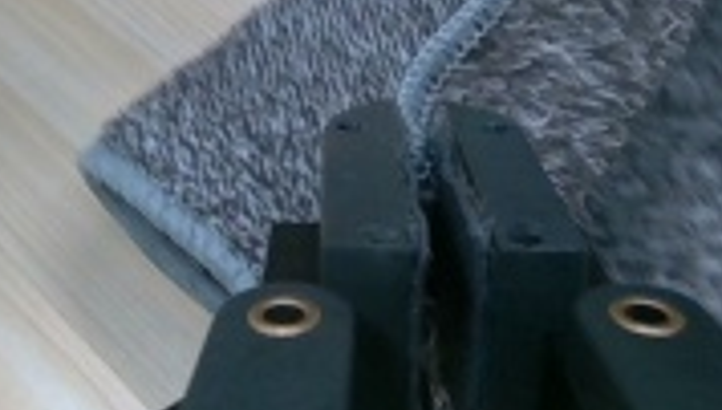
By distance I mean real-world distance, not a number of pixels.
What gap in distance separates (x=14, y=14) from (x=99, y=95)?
41 millimetres

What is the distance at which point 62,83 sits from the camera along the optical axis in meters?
0.216

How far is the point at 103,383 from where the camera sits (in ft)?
0.583

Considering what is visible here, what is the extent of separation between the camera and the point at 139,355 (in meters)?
0.180

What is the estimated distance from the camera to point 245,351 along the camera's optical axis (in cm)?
6.9

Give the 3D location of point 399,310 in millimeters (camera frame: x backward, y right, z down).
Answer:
(-79, 3, 9)

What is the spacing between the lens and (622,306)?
0.075 meters

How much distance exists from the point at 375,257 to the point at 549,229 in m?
0.016

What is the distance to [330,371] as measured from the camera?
0.067m

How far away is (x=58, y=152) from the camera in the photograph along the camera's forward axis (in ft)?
0.676

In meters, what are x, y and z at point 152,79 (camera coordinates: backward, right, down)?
(-0.214, -0.051, -0.031)

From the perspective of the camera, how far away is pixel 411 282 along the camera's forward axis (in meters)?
0.078

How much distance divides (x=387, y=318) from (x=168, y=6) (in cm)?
16.6

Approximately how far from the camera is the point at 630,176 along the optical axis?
18.7 centimetres

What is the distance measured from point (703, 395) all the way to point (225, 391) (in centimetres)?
3.4

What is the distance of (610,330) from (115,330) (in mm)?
133

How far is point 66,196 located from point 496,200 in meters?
0.141

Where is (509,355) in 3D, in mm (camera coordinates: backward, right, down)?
(-79, 13, 13)
